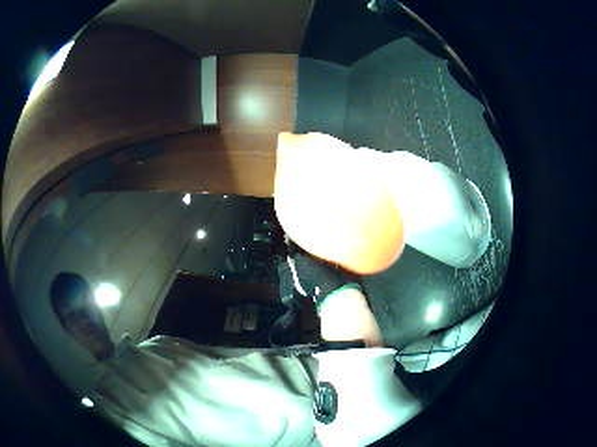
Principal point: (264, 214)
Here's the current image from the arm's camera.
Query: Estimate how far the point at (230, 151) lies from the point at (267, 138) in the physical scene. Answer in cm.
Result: about 16.8 cm
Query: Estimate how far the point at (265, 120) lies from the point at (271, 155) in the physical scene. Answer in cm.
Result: about 15.0 cm
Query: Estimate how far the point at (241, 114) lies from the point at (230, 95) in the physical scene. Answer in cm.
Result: about 9.0 cm
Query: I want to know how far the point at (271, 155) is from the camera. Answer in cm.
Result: about 59.6 cm
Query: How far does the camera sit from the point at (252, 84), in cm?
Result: about 42.9 cm
